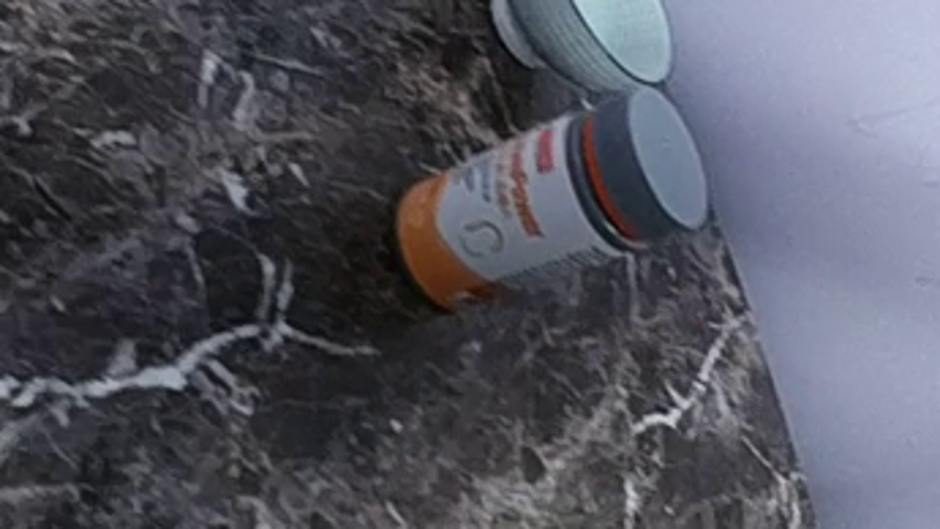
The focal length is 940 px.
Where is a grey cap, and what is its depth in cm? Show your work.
Position in the image: (652, 186)
Endpoints: (624, 97), (665, 233)
Size in the image = sqrt((665 - 624)^2 + (233 - 97)^2) = 142 px
Actual size: about 4.6 cm
Distance = focal length * actual size / size in the image = 940 * 4.6 / 142 = 30.5 cm
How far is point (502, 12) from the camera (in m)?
0.45
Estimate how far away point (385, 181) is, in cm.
36.1
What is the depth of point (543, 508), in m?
0.38
